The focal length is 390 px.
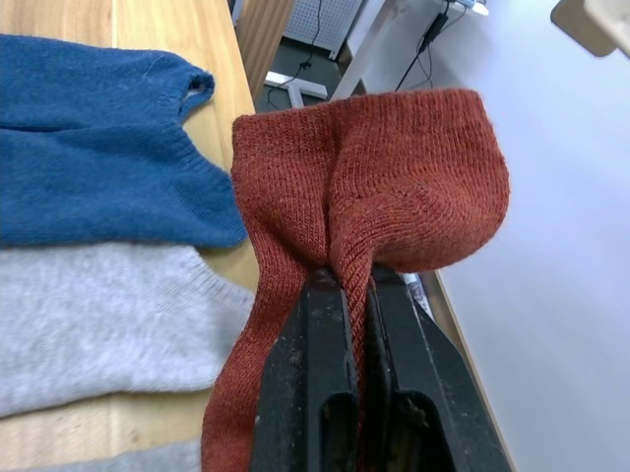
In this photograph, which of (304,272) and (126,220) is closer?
(304,272)

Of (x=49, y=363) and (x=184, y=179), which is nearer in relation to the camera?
(x=49, y=363)

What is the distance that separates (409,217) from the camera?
3.46 inches

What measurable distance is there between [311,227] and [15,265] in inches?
6.89

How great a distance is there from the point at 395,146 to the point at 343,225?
0.089 ft

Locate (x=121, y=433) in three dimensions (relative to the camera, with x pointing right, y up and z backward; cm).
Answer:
(-8.8, -9.1, -17.1)

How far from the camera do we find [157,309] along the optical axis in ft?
0.649

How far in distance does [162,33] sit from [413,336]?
0.389 meters

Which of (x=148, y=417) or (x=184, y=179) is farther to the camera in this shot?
(x=184, y=179)

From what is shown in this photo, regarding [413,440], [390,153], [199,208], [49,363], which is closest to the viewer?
[413,440]

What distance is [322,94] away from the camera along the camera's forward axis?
1.405m

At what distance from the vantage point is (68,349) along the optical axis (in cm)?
17.5

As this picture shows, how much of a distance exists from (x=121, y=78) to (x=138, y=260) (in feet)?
0.518

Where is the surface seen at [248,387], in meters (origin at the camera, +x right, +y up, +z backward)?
(-0.018, -0.042, -0.101)

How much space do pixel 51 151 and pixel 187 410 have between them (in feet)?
0.539

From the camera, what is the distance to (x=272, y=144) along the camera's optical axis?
111 millimetres

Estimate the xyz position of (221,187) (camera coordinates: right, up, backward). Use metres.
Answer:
(-0.062, 0.029, -0.253)

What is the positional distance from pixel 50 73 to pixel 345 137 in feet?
0.841

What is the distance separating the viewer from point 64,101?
0.253 m

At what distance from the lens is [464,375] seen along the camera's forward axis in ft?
0.205

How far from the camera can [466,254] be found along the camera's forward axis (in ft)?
0.320

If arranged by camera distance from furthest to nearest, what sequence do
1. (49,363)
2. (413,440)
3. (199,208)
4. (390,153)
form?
(199,208)
(49,363)
(390,153)
(413,440)

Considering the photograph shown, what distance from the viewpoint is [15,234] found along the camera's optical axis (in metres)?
0.190
